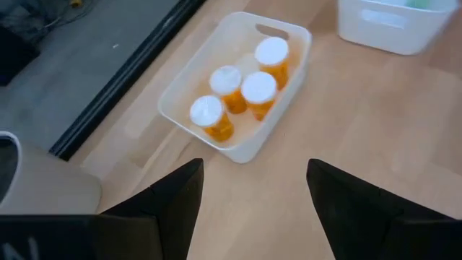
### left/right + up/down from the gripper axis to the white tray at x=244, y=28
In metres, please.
0.007 metres right, 0.085 metres up.

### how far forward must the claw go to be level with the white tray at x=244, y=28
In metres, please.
Approximately 0.309 metres.

